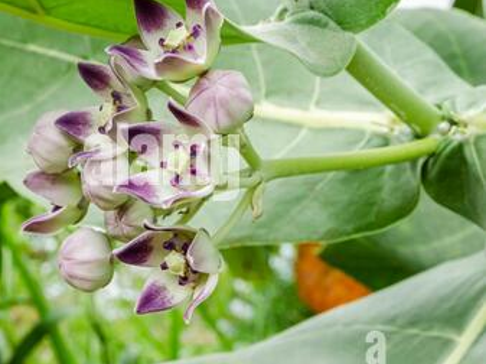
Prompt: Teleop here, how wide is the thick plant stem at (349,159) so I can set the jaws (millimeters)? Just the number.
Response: 5

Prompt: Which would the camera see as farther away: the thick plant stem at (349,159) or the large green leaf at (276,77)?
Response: large green leaf

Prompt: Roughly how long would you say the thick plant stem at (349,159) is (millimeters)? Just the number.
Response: 51

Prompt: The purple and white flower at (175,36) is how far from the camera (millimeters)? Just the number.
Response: 440

